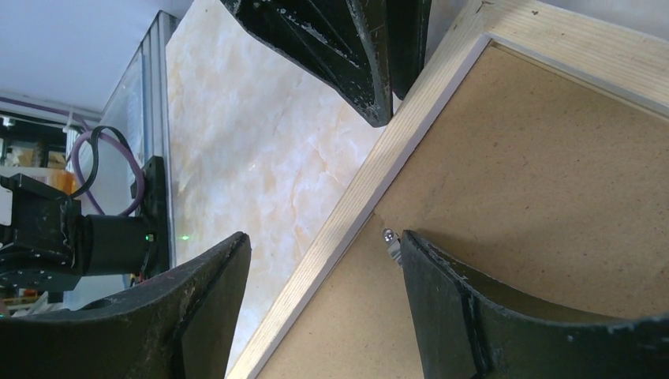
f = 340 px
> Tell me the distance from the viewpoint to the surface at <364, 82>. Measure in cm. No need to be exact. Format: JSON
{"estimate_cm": 14}
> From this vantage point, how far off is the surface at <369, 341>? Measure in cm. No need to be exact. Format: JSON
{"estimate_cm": 16}
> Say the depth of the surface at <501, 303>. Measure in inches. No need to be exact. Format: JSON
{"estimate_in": 3}
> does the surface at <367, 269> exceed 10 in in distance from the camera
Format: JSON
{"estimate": false}
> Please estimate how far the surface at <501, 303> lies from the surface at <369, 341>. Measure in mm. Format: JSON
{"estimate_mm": 101}
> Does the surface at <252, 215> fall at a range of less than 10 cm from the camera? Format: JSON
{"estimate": false}
